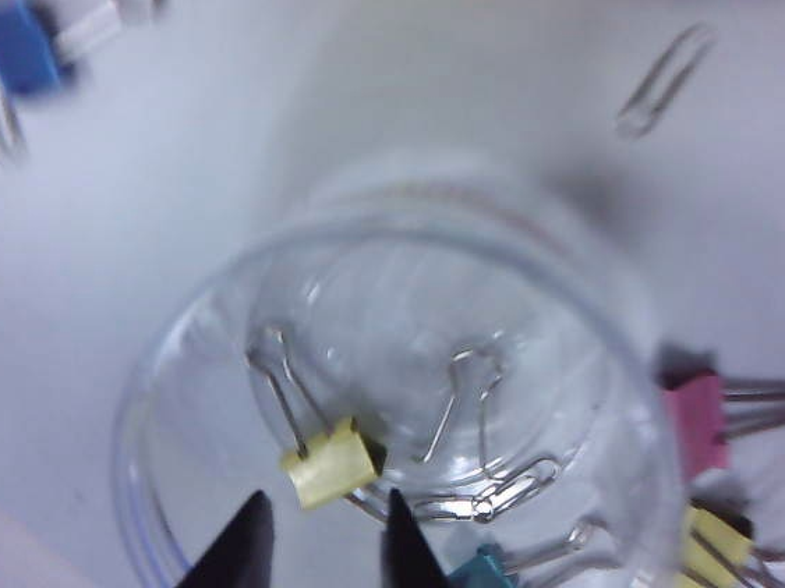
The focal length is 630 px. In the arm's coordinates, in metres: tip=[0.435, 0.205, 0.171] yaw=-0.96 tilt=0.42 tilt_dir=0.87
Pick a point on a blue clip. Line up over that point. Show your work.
Blue clip: pixel (10, 27)
Going straight down, the gripper lands at: (395, 347)
Gap right in the image ~ -0.101 m
Gap up in the image ~ 0.082 m
Image right, in the arm's axes = (cos(yaw), sin(yaw)) = (cos(-0.96), sin(-0.96)) = (0.574, -0.819)
Image up, in the arm's axes = (-sin(yaw), cos(yaw)) = (0.819, 0.574)
Move = gap right * image right + gap up * image up = -0.101 * (0.574, -0.819) + 0.082 * (0.819, 0.574) = (0.009, 0.130) m
Goal = tip + move = (0.435, 0.205) + (0.009, 0.130) = (0.444, 0.335) m
Distance to move = sqrt(0.009**2 + 0.130**2) = 0.130 m
Lined up before the move (within 0.02 m)? 0.130 >= 0.02, so no
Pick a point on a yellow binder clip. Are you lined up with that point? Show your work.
Yellow binder clip: pixel (338, 461)
Going straight down, the gripper lands at: (395, 347)
Gap right in the image ~ -0.014 m
Gap up in the image ~ -0.028 m
Image right, in the arm's axes = (cos(yaw), sin(yaw)) = (cos(-0.96), sin(-0.96)) = (0.574, -0.819)
Image up, in the arm's axes = (-sin(yaw), cos(yaw)) = (0.819, 0.574)
Move = gap right * image right + gap up * image up = -0.014 * (0.574, -0.819) + (-0.028) * (0.819, 0.574) = (-0.031, -0.005) m
Goal = tip + move = (0.435, 0.205) + (-0.031, -0.005) = (0.404, 0.200) m
Distance to move = sqrt((-0.031)**2 + (-0.005)**2) = 0.031 m
Lined up (within 0.02 m)? 0.031 >= 0.02, so no
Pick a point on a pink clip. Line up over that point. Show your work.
Pink clip: pixel (695, 403)
Going straight down, the gripper lands at: (395, 347)
Gap right in the image ~ 0.076 m
Gap up in the image ~ -0.008 m
Image right, in the arm's axes = (cos(yaw), sin(yaw)) = (cos(-0.96), sin(-0.96)) = (0.574, -0.819)
Image up, in the arm's axes = (-sin(yaw), cos(yaw)) = (0.819, 0.574)
Move = gap right * image right + gap up * image up = 0.076 * (0.574, -0.819) + (-0.008) * (0.819, 0.574) = (0.037, -0.067) m
Goal = tip + move = (0.435, 0.205) + (0.037, -0.067) = (0.472, 0.138) m
Distance to move = sqrt(0.037**2 + (-0.067)**2) = 0.077 m
Lined up before the move (within 0.02 m)? 0.077 >= 0.02, so no
